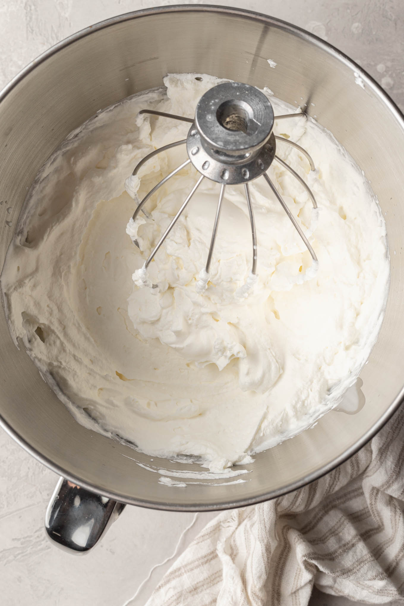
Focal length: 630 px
### Check: the whisk center hole nearer than 50 cm to camera?
yes

### Find the depth of the bowl handle.
34.2 cm

### Which has the larger distance to the camera, the whisk wire located at [173, 222] or point [302, 519]?
point [302, 519]

### Which is nearest the camera out of point [349, 84] and point [139, 134]?
point [349, 84]

### Report the depth value at point [117, 71].
35.0 cm

